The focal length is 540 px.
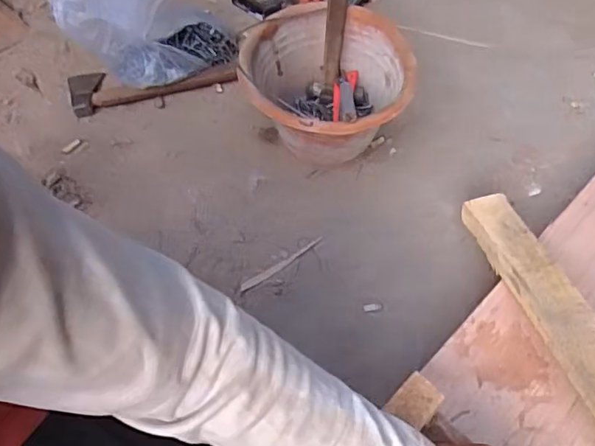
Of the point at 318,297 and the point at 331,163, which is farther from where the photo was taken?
the point at 331,163

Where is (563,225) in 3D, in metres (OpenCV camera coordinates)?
(0.357, 0.004, 0.690)

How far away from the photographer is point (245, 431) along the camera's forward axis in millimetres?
390

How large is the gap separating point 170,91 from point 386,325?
1.785 feet

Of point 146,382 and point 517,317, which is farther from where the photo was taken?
point 517,317

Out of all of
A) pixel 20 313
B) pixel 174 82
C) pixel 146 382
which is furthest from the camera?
pixel 174 82

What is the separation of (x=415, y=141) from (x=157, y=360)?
66.9 centimetres

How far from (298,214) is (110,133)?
35.5 cm

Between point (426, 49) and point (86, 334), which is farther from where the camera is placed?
point (426, 49)

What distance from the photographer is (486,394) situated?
597mm

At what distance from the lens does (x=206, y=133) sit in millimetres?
923

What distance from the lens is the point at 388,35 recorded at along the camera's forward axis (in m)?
0.801

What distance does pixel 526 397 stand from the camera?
0.592 meters

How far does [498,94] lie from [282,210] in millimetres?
462

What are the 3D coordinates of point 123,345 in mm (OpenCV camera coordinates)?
(-94, 67, 314)

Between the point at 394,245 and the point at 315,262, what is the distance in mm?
119

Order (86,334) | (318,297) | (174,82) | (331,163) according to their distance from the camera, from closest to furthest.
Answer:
(86,334) → (318,297) → (331,163) → (174,82)

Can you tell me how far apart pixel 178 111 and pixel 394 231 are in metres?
0.436

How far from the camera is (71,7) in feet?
2.862

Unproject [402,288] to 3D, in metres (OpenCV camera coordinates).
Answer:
(0.149, 0.092, 0.755)

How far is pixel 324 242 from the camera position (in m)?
0.796

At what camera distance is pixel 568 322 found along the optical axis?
570 millimetres

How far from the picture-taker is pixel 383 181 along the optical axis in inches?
33.11
